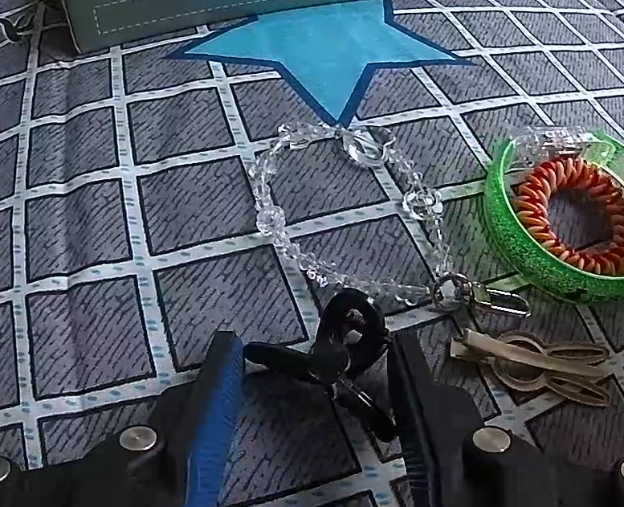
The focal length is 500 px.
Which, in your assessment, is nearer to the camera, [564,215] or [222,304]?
[222,304]

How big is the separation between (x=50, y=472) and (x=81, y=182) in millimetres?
115

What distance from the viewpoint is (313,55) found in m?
0.209

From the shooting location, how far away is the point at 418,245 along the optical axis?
0.514 feet

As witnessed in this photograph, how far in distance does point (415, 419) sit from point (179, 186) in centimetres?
11.4

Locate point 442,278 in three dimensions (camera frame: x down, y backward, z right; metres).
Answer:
(0.008, -0.143, 0.038)

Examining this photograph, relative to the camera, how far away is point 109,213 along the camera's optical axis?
15.4cm

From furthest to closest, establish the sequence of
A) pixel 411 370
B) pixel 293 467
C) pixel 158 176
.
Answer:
pixel 158 176 → pixel 293 467 → pixel 411 370

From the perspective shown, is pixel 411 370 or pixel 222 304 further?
pixel 222 304

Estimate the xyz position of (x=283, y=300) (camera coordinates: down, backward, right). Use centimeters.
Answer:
(1.3, -14.3, -0.8)

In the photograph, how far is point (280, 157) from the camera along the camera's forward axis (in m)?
0.174

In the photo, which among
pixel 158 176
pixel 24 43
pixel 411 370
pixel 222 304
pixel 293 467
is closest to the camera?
pixel 411 370

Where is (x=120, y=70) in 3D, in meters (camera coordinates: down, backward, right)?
(-0.079, -0.196, -0.084)

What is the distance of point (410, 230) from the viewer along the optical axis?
16.0 cm

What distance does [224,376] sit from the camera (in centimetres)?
10.0

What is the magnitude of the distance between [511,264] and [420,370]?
0.235 feet

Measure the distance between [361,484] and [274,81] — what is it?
15.5 centimetres

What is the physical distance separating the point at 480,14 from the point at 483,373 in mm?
204

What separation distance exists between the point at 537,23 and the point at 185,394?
27.5 centimetres

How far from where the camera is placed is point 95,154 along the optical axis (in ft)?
0.549

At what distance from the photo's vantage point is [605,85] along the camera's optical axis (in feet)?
0.726

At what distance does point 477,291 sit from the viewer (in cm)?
14.5

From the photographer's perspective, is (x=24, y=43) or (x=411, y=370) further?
(x=24, y=43)
